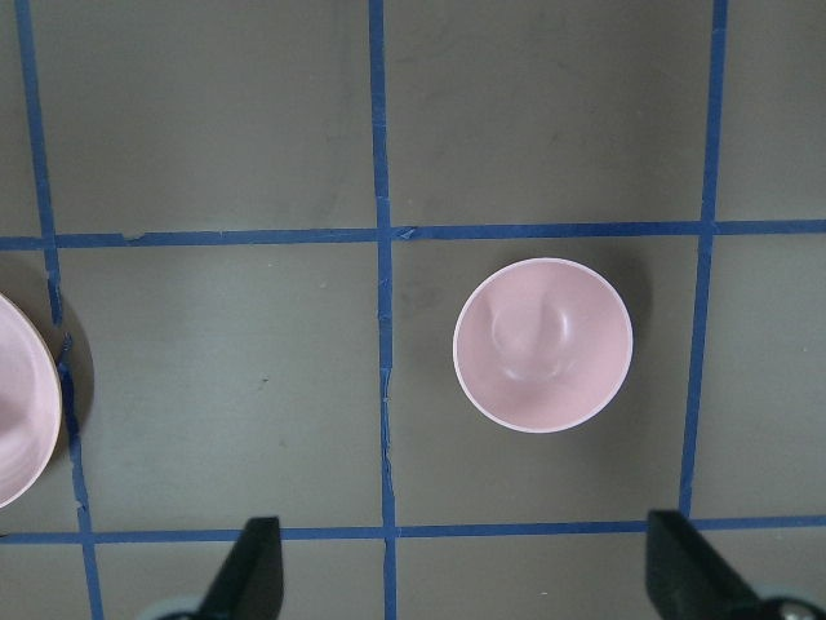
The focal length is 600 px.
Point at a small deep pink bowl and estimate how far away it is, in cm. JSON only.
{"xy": [542, 341], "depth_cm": 44.6}
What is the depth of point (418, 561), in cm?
48.5
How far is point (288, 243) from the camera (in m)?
0.434
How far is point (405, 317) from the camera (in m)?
0.446
